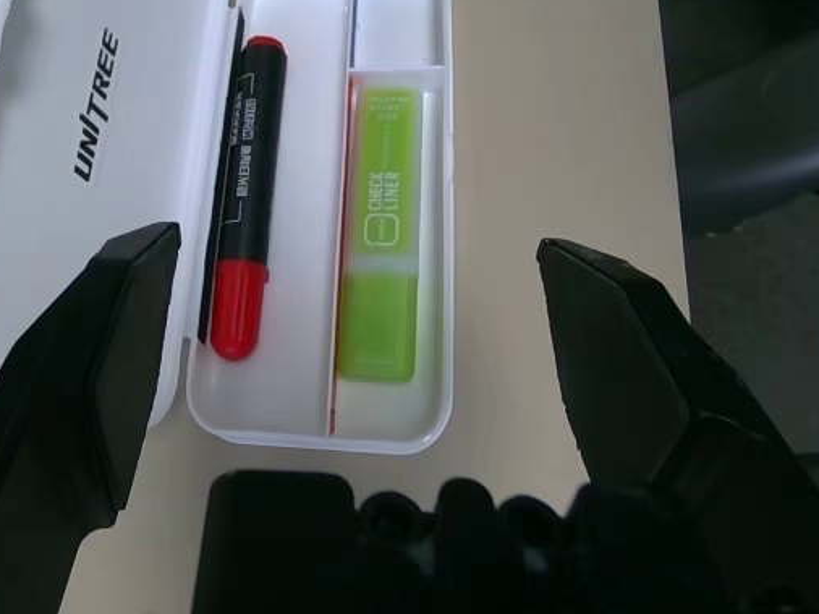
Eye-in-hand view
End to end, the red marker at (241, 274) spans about 12.3 cm.
